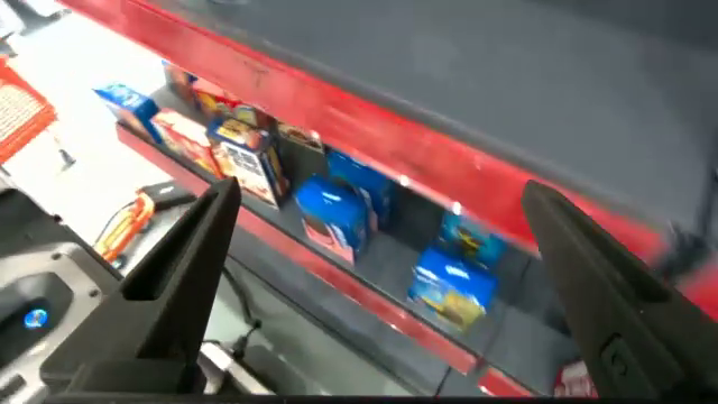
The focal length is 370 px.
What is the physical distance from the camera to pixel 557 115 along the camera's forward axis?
0.215 m

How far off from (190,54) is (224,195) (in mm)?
238

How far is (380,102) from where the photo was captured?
0.752 feet

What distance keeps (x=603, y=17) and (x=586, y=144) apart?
0.379 ft

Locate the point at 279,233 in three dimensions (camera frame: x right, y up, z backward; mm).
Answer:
(-136, -57, -645)

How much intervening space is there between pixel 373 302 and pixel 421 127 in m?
0.436

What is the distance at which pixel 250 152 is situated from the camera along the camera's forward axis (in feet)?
1.765

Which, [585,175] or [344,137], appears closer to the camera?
[585,175]

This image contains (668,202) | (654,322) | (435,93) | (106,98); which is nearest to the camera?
(654,322)

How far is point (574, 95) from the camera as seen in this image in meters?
0.221

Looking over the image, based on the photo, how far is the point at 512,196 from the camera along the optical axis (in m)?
0.208

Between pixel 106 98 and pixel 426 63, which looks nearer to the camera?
pixel 426 63

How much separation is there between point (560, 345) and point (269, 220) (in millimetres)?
492

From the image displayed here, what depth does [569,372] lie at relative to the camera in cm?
47.2

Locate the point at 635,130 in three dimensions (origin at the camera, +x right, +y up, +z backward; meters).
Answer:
(0.157, 0.040, -0.206)

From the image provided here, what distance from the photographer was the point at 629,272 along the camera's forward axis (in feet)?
0.278

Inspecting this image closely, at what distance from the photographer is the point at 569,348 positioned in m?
0.515

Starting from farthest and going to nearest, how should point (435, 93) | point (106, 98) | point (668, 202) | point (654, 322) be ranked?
point (106, 98), point (435, 93), point (668, 202), point (654, 322)

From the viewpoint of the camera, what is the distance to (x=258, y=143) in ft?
1.781

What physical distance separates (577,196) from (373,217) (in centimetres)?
40.4

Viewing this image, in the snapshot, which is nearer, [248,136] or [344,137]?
[344,137]

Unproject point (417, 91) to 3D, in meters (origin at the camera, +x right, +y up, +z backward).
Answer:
(0.038, 0.069, -0.229)

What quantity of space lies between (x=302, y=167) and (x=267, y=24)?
1.357ft
